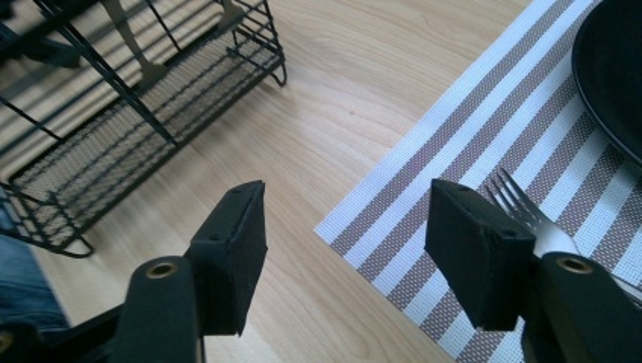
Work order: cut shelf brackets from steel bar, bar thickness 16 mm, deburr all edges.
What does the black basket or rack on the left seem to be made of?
It seems to be made of metal wire.

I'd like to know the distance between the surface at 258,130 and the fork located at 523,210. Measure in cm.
Just about 18.8 cm.

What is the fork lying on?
A striped placemat

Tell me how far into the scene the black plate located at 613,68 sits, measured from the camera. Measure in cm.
Maybe 21.8 cm.

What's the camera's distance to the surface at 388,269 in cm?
Close to 19.2 cm.

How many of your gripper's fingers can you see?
I can see two gripper fingers.

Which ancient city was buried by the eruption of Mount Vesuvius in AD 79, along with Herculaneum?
Pompeii was buried by that eruption.

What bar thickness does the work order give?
The work order gives a bar thickness of 16 mm.

